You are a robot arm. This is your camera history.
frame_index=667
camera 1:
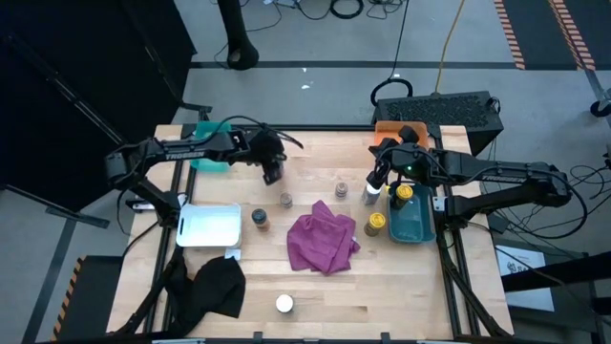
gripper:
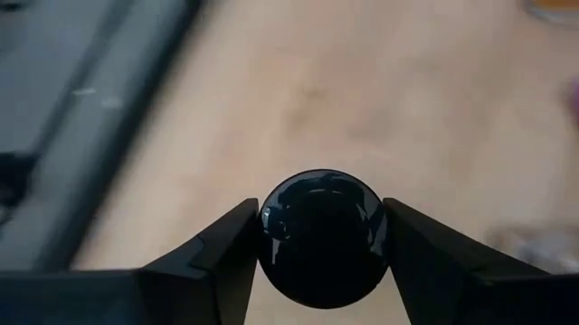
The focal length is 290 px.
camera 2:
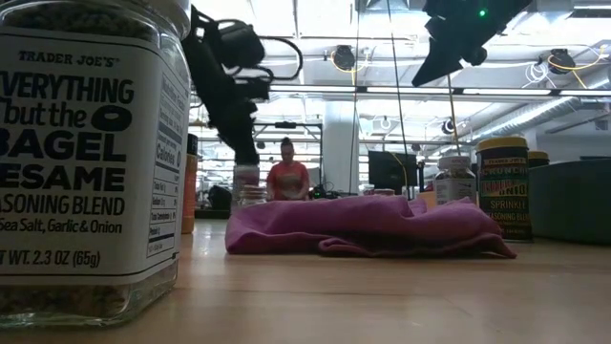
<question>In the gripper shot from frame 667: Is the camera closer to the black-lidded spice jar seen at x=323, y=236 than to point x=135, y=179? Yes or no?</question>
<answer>Yes</answer>
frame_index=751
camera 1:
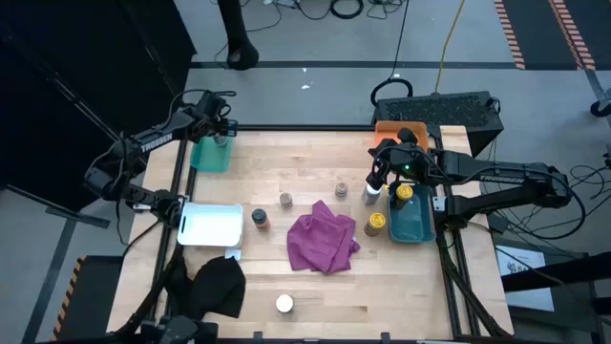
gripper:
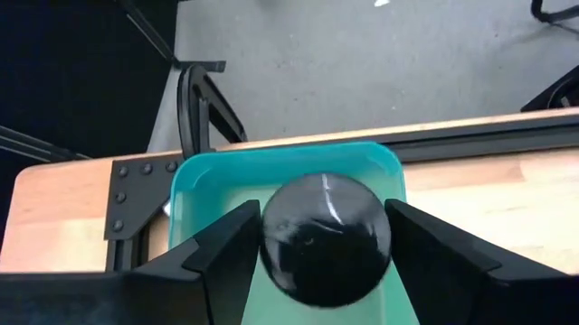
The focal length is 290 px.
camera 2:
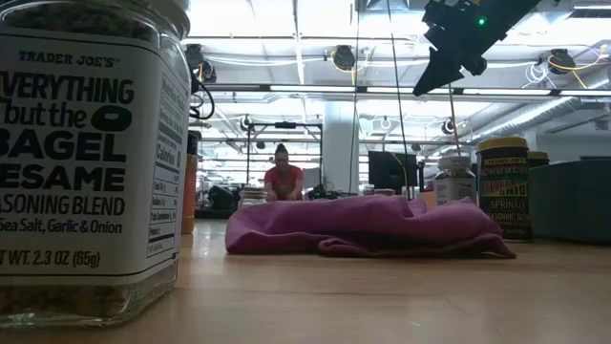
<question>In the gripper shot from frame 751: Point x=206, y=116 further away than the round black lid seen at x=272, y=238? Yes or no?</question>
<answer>Yes</answer>
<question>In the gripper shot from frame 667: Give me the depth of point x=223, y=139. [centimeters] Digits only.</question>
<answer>24.1</answer>
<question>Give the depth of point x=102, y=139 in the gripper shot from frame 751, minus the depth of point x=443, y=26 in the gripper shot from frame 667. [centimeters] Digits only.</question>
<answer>72.3</answer>
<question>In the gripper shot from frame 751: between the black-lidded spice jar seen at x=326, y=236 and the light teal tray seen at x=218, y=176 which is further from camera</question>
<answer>light teal tray</answer>
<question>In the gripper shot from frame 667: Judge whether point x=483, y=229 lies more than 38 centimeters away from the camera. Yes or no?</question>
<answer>No</answer>
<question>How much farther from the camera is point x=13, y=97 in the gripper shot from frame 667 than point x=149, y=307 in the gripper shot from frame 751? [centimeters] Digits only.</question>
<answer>25.4</answer>
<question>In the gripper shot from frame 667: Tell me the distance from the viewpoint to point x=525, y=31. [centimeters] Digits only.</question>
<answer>22.0</answer>
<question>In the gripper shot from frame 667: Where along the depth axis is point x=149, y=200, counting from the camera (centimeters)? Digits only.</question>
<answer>24.0</answer>
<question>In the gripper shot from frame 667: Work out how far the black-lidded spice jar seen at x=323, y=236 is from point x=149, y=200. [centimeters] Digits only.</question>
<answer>19.8</answer>
